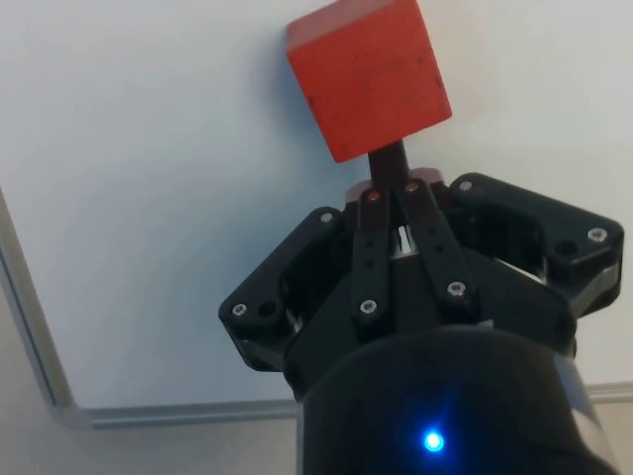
- What is the distance between the camera and the spot at x=505, y=66 in mm?
- From where the picture was taken, the spot at x=505, y=66 is about 275mm away.
- What is the distance between the spot at x=29, y=105 and the spot at x=454, y=364, measured point to point in mm?
- In the real scene, the spot at x=29, y=105 and the spot at x=454, y=364 are separated by 248mm, point to point.
- What distance is there between the spot at x=115, y=142 and the spot at x=505, y=66 in mm?
- The distance of the spot at x=115, y=142 from the spot at x=505, y=66 is about 186mm.
